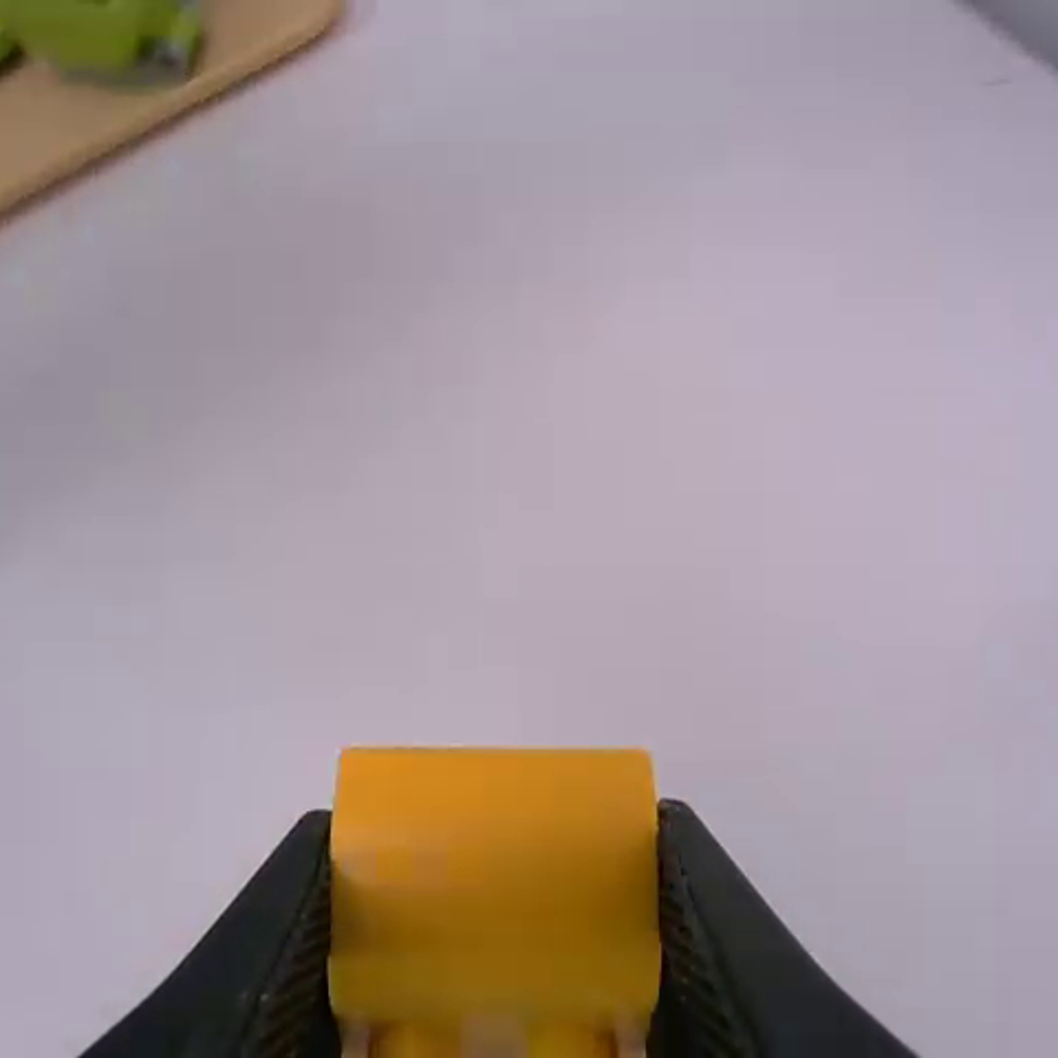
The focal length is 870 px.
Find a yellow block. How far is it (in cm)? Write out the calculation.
Location: (494, 871)
Endpoints: (494, 750), (494, 1017)
Size in the image = 1017 - 750 = 267 px
Actual size ≈ 2.5 cm
Distance = focal length × actual size / size in the image = 870 × 2.5 / 267 = 8.1 cm
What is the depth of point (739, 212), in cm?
33.6
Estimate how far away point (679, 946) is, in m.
0.07
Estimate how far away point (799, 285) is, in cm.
32.2
